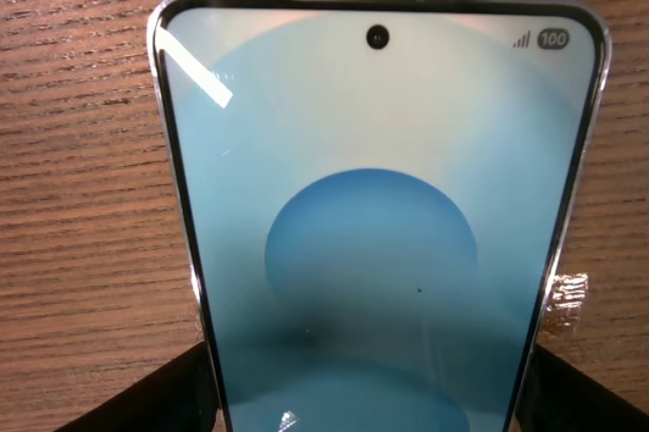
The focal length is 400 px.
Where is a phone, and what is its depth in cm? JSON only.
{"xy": [377, 122], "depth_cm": 6.5}
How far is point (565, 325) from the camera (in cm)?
9.4
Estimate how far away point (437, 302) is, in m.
0.078
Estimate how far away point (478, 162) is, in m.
0.067
